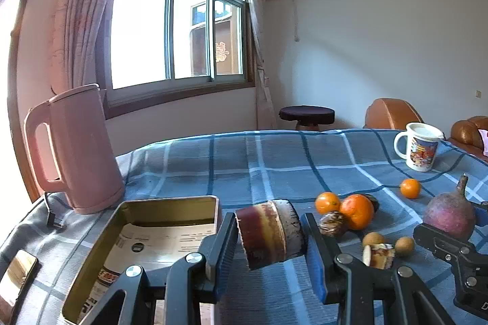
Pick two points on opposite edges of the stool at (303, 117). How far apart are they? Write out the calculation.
Real size ≈ 59.2 cm
Opposite edges: (279, 116), (334, 119)
Size in pixels = √((334 − 279)² + (119 − 116)²) = 55 px
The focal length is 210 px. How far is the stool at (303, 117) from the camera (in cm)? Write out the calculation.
Distance = focal length × real size / size in pixels = 210 × 59.2 / 55 = 226.0 cm
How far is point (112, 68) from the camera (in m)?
0.885
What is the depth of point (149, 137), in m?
1.182
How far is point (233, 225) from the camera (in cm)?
10.5
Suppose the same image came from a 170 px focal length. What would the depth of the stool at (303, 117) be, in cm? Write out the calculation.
Distance = focal length × real size / size in pixels = 170 × 59.2 / 55 = 183.0 cm
